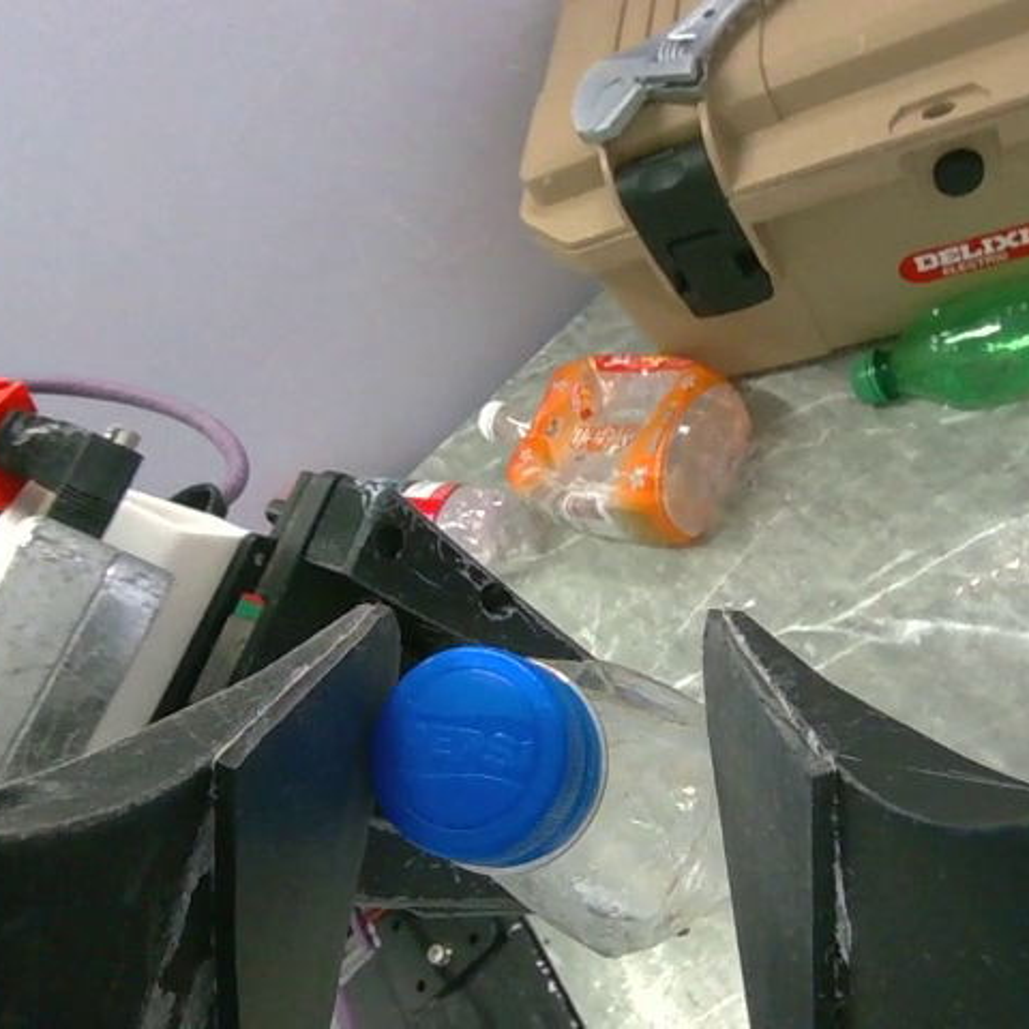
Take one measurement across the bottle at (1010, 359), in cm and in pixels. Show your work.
True size ≈ 6.6 cm
Edge pixels: (986, 289), (1025, 400)
Apparent size = √((1025 - 986)² + (400 - 289)²) = 118 px
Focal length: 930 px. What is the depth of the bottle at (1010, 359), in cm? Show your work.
Depth = focal length × true size / apparent size = 930 × 6.6 / 118 = 52.0 cm
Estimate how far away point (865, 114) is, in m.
0.43
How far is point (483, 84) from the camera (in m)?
0.64
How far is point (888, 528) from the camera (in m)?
0.52
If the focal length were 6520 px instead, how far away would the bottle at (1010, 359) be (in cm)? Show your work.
Depth = focal length × true size / apparent size = 6520 × 6.6 / 118 = 364.7 cm
